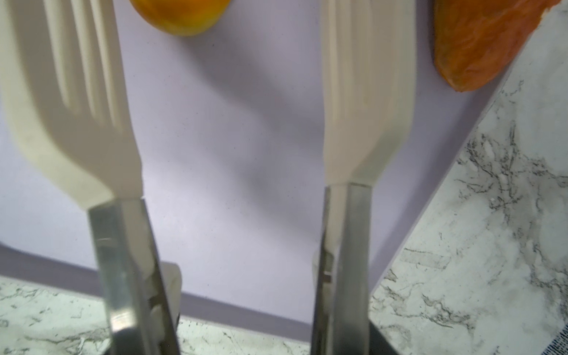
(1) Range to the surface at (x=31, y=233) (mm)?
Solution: 122 mm
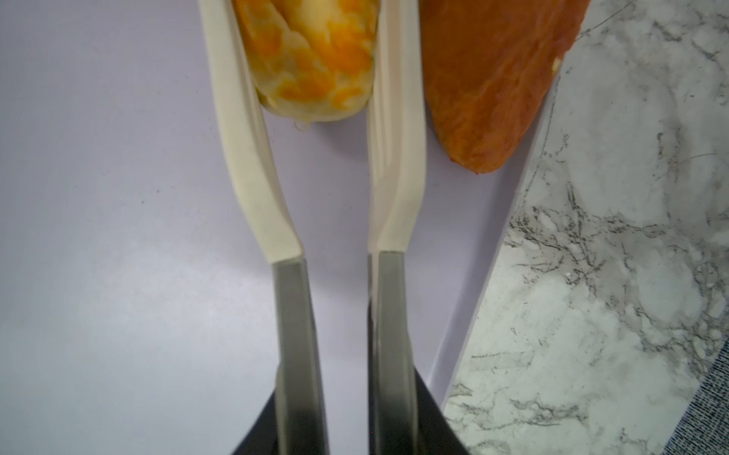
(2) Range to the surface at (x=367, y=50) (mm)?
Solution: 78 mm
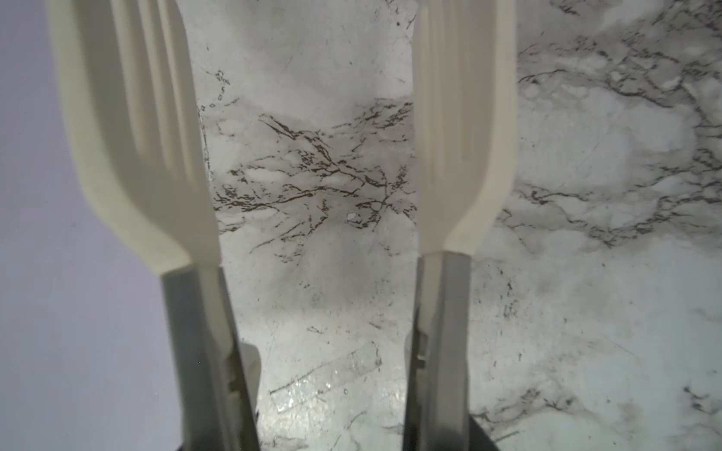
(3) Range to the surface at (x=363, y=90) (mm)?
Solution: 148 mm
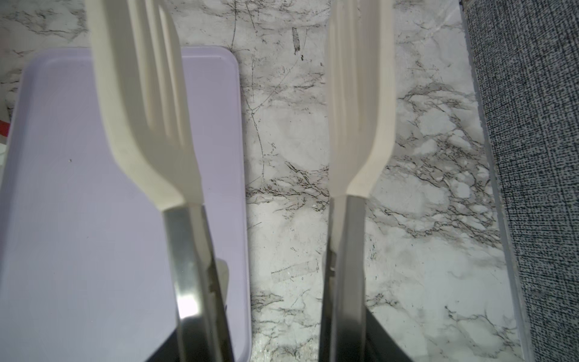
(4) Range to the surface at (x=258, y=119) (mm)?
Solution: 278 mm
